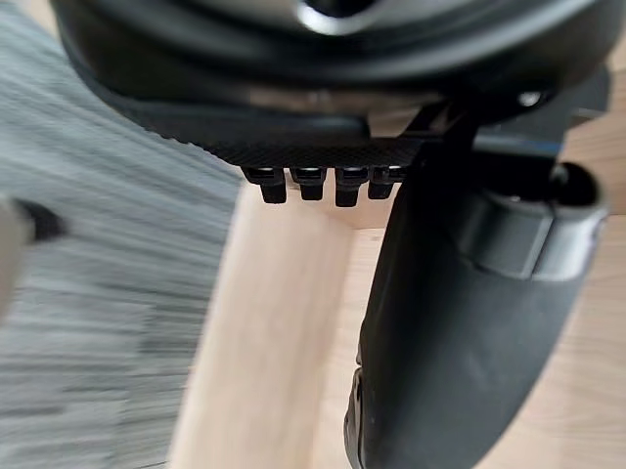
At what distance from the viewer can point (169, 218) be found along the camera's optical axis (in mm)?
606

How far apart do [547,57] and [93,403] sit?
0.73m

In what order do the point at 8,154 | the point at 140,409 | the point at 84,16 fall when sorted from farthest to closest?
the point at 140,409, the point at 8,154, the point at 84,16

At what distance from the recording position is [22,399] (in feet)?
1.50

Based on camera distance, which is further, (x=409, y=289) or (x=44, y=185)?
(x=44, y=185)

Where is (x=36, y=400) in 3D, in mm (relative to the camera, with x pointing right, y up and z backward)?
(-477, -251, -471)

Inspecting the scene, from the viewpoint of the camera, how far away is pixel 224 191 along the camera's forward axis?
26.79 inches

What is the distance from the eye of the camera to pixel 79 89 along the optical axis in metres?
0.50

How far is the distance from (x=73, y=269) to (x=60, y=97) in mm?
291

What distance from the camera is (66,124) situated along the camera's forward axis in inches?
19.33

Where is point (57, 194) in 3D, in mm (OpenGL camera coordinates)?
(-448, 89, -485)

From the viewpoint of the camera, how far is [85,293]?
515mm

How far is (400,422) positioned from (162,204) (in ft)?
2.13

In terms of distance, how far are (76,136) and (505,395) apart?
0.68m

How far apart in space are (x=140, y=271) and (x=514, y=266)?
25.83 inches

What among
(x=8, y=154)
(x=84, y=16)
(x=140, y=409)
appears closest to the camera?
(x=84, y=16)

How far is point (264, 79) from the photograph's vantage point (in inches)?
1.71

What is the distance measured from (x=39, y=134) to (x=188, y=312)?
399mm

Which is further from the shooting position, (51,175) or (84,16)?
(51,175)

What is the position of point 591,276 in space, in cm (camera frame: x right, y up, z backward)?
(43.1, -4.5, -47.2)

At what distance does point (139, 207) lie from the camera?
1.867ft

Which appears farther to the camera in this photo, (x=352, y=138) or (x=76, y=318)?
(x=76, y=318)

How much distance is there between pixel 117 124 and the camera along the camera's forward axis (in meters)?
0.54
